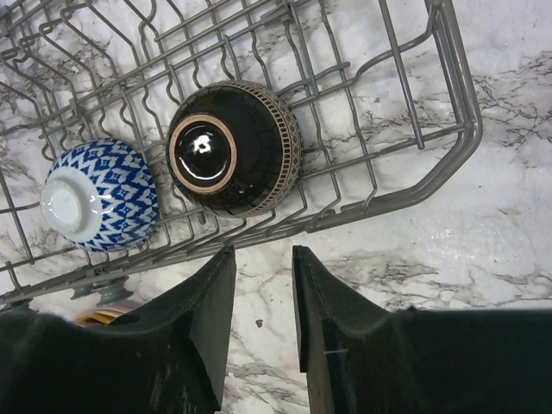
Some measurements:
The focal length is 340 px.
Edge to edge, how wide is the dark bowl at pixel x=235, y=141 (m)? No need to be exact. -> 0.10
